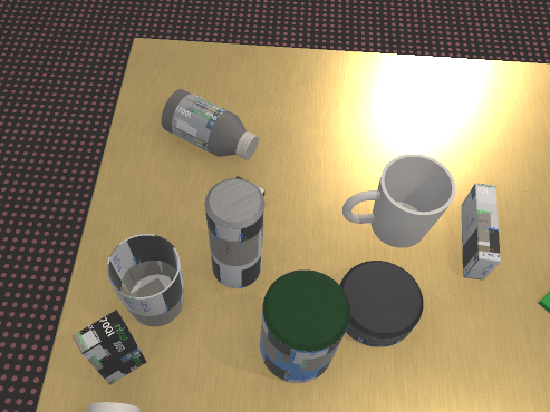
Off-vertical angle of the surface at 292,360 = 0 degrees
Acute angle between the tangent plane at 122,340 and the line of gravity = 0 degrees
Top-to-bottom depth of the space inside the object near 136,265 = 7.8 cm
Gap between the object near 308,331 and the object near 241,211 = 4.6 cm
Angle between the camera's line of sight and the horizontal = 57 degrees
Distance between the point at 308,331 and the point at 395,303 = 13.5 cm
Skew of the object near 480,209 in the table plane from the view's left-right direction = 82 degrees
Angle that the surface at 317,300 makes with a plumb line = 90 degrees
